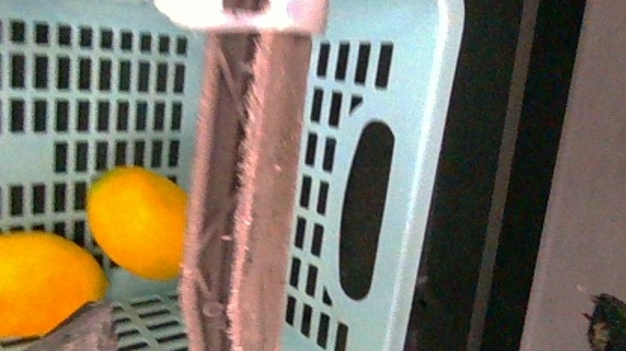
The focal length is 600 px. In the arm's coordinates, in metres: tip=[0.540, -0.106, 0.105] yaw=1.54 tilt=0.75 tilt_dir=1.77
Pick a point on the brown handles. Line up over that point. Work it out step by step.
Brown handles: pixel (251, 213)
Where the gripper would land: (258, 251)
Error right in the image ≈ -0.002 m
Error up in the image ≈ 0.009 m
Image right, in the arm's axes = (cos(yaw), sin(yaw)) = (cos(1.54), sin(1.54)) = (0.031, 1.000)
Image up, in the arm's axes = (-sin(yaw), cos(yaw)) = (-1.000, 0.031)
Move = error right × image right + error up × image up = -0.002 × (0.031, 1.000) + 0.009 × (-1.000, 0.031) = (-0.009, -0.002) m
Goal = tip + move = (0.540, -0.106) + (-0.009, -0.002) = (0.531, -0.108) m
Length of the move = √((-0.009)² + (-0.002)²) = 0.009 m
Lined up before moving (within 0.02 m)? 0.009 < 0.02, so yes
